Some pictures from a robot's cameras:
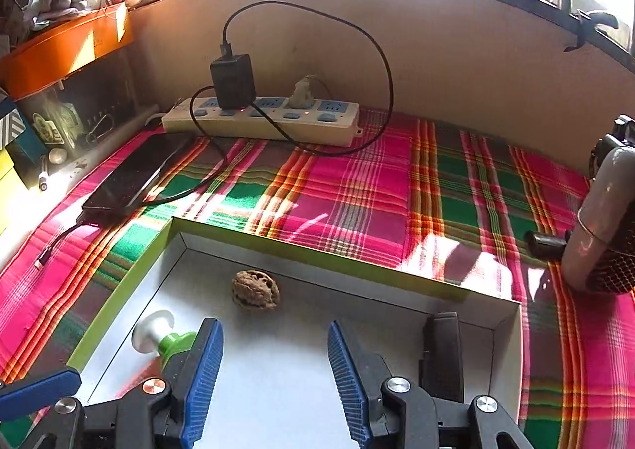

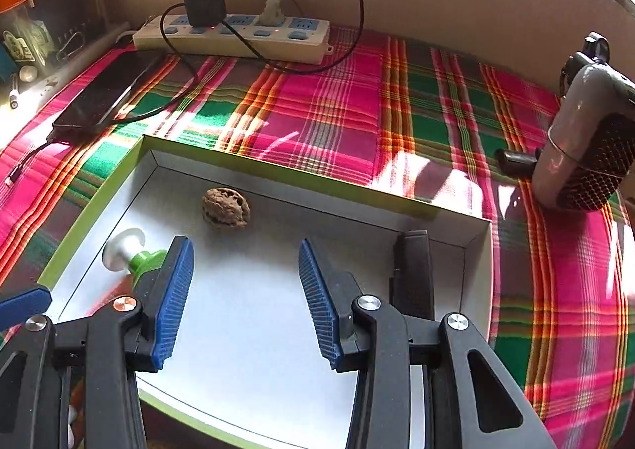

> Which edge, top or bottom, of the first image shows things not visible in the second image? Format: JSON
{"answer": "top"}
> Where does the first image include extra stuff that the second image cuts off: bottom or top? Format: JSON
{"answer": "top"}
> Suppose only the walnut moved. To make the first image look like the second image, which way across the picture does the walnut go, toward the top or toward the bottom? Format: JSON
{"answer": "toward the top"}
